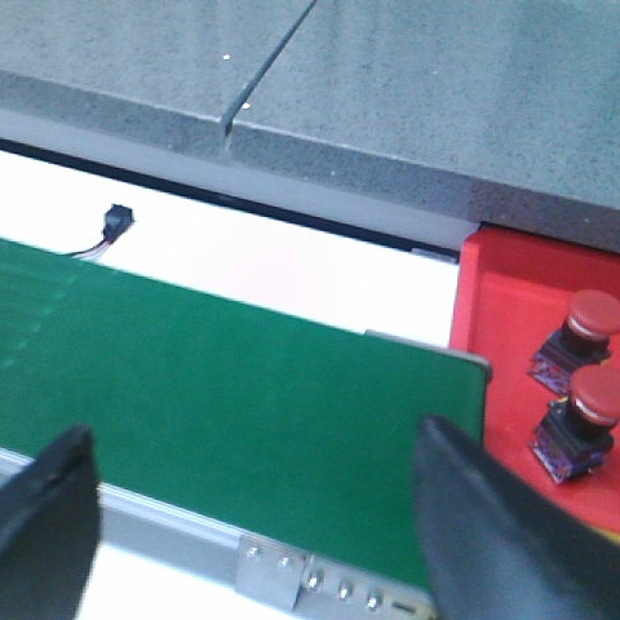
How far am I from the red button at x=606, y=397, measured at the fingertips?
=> 0.318 metres
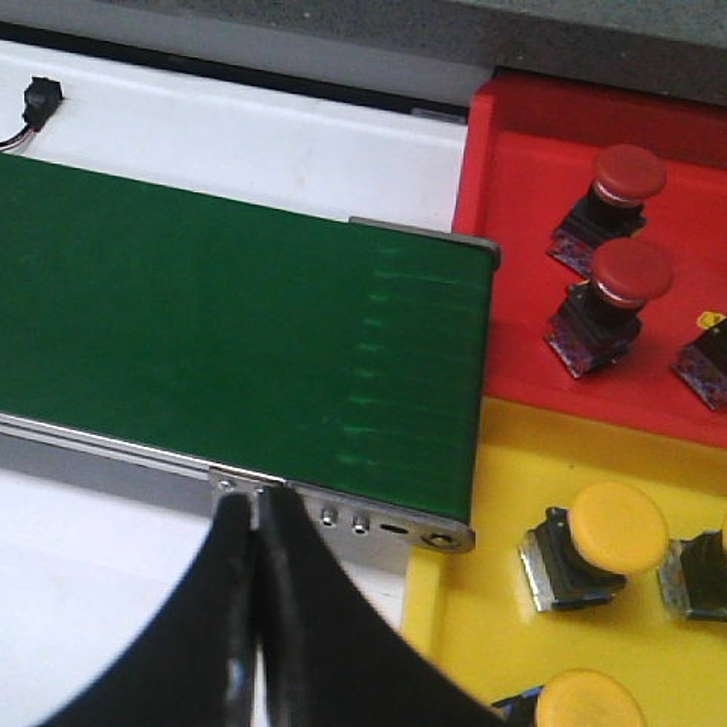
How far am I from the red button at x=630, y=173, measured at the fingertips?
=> 0.364 metres
